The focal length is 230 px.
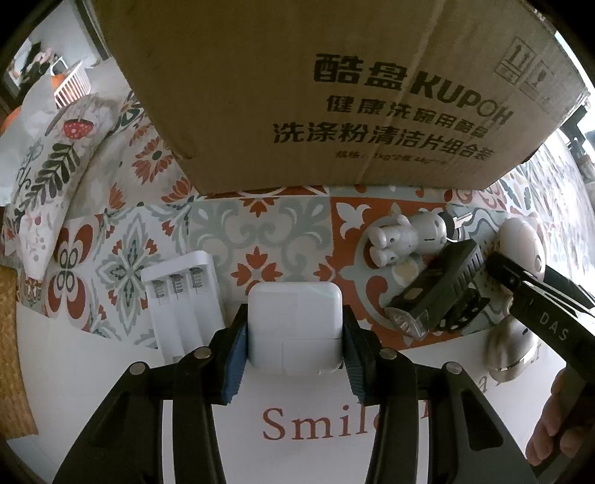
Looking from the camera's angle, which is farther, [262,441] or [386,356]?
[262,441]

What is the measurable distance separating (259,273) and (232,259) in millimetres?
18

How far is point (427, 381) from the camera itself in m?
0.061

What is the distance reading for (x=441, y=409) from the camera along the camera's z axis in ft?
0.159

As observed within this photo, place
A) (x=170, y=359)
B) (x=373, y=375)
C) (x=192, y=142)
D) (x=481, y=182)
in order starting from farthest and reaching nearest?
(x=481, y=182) > (x=170, y=359) > (x=192, y=142) > (x=373, y=375)

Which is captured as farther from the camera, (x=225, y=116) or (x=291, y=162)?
(x=291, y=162)

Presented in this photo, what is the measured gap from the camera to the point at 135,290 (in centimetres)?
12.7

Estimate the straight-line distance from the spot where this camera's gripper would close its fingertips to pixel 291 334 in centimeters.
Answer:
3.7

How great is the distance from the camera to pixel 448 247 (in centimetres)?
12.5

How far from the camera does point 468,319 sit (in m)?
0.112

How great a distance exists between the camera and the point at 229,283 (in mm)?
130

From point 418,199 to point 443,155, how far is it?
0.046 metres

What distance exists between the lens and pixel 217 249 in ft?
0.443

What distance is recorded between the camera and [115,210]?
0.142 metres

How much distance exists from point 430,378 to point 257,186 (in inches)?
5.20

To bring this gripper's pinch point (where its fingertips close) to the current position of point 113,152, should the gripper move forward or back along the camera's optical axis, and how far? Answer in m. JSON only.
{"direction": "forward", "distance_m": 0.029}

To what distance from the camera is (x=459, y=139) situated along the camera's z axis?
8.7cm

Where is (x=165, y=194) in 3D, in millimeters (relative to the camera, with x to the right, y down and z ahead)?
(-95, -43, 145)

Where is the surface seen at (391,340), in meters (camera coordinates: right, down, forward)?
(0.058, 0.052, 0.122)

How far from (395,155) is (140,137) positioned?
0.219m

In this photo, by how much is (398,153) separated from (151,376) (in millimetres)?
152

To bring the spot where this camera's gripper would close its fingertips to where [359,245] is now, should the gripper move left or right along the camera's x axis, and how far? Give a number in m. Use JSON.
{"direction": "right", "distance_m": 0.040}

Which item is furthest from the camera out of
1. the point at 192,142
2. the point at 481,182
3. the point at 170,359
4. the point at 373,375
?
the point at 481,182

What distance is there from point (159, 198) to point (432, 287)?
0.186 metres

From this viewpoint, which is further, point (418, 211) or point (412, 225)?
point (418, 211)

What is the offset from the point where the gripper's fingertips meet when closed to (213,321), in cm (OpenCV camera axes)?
(-4.5, 0.3, -1.2)

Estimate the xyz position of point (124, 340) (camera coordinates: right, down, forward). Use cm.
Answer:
(-11.9, 6.1, 11.8)
